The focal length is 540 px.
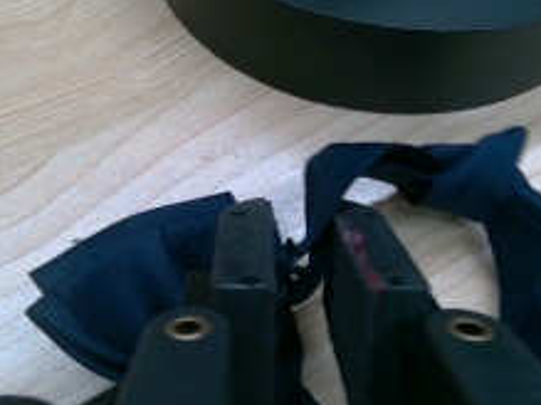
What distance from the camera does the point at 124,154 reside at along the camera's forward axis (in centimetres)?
13.7

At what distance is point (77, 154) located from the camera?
0.137 m

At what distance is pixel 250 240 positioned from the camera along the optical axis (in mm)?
87

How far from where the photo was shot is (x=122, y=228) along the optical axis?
0.098 meters

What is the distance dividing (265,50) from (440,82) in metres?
0.044

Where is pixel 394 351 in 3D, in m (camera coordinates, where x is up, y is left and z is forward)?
(-0.021, -0.017, 0.075)

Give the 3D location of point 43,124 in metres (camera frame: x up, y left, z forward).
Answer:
(0.021, 0.061, 0.141)

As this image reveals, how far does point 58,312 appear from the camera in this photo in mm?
90

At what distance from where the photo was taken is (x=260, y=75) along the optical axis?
0.146 meters

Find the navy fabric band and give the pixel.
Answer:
(537, 253)

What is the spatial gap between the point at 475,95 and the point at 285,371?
0.088 meters

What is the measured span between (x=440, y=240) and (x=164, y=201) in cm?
6.5

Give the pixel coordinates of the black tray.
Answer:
[463,18]

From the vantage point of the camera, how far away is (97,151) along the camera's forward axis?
137mm

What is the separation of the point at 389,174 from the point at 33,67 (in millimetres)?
105

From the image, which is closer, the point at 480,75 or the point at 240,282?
the point at 240,282

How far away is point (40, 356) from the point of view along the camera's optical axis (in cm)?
11.4

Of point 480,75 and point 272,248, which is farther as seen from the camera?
point 480,75
